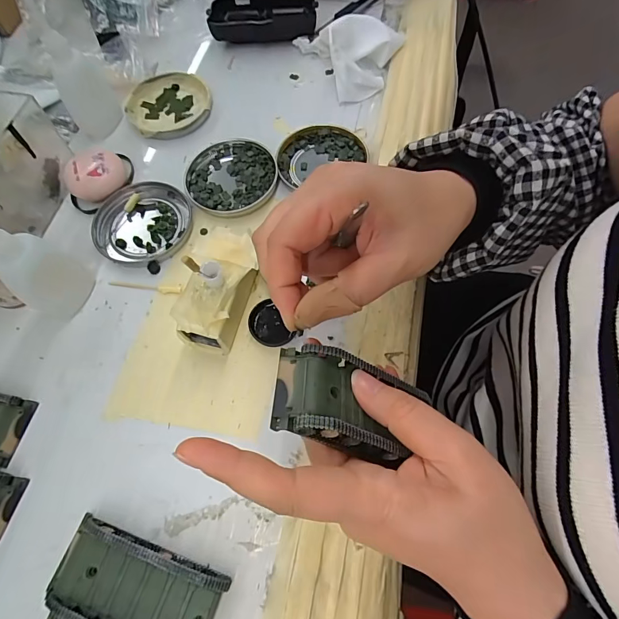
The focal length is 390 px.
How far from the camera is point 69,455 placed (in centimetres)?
25.3

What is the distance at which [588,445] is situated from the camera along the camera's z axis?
0.557 ft

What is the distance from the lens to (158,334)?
28.5 centimetres

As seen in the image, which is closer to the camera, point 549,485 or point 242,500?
point 549,485

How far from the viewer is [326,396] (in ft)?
0.587

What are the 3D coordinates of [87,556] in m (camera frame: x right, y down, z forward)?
(-0.126, 0.141, 0.220)

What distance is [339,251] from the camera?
0.211m

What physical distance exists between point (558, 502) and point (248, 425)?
0.569 feet

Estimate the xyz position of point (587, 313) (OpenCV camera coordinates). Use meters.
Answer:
(0.135, 0.002, 0.188)

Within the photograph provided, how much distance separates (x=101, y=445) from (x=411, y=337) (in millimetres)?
223

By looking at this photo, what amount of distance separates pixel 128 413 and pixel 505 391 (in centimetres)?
27.3

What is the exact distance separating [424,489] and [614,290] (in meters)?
0.128

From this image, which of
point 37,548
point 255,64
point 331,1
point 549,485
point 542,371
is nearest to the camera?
point 549,485

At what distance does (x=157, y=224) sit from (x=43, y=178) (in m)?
0.102

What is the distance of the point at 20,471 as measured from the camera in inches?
9.85

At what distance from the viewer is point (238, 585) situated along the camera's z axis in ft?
0.730

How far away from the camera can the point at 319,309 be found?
0.184 m

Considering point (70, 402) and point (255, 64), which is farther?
point (255, 64)

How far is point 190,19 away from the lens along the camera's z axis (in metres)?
0.431

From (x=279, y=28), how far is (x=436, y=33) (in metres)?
0.164

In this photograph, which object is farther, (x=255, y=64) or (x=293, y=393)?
(x=255, y=64)

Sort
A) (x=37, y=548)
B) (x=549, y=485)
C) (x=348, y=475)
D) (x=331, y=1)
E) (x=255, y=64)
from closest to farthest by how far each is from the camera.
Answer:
1. (x=348, y=475)
2. (x=549, y=485)
3. (x=37, y=548)
4. (x=255, y=64)
5. (x=331, y=1)

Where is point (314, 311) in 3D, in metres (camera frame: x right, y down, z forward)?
(0.002, 0.001, 0.184)
